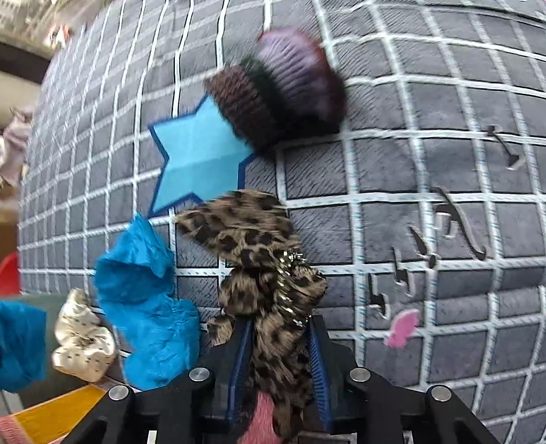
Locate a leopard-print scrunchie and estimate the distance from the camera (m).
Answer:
(259, 257), 0.105 m

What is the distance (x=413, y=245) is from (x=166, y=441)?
0.450 ft

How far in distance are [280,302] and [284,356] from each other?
22 mm

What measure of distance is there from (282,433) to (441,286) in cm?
11.5

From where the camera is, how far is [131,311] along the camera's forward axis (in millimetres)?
159

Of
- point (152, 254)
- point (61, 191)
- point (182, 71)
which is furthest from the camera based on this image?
point (61, 191)

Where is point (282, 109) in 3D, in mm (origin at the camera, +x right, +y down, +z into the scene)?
(5, -59, 134)

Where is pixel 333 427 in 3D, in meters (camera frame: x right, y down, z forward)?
(0.016, 0.054, 0.055)

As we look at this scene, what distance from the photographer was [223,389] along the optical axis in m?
0.064

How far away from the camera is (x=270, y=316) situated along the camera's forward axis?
10.1 centimetres

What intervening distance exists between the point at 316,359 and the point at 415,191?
0.336 ft

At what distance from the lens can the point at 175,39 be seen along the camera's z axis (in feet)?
0.686

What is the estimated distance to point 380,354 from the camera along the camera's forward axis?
0.420ft

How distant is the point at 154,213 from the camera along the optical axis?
0.192 metres

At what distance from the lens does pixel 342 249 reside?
5.59 inches

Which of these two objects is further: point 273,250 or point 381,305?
point 381,305

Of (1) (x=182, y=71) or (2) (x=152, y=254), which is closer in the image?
(2) (x=152, y=254)

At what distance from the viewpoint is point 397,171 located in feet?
0.446
